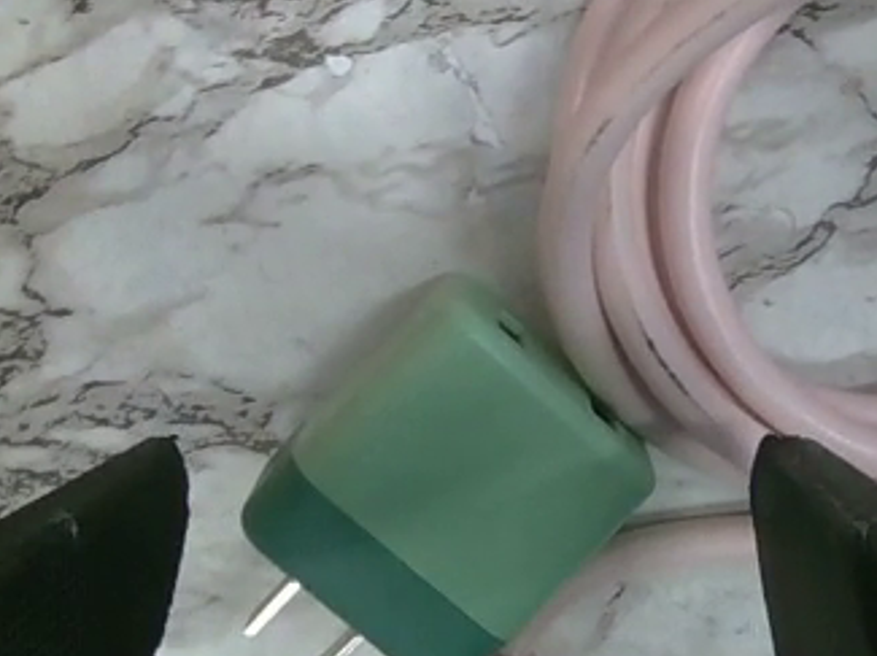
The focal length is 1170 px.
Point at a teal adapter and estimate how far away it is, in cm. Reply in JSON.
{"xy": [454, 479], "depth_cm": 14.8}
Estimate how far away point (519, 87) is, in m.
0.17
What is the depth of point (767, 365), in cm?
16.3
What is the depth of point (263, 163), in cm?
17.3
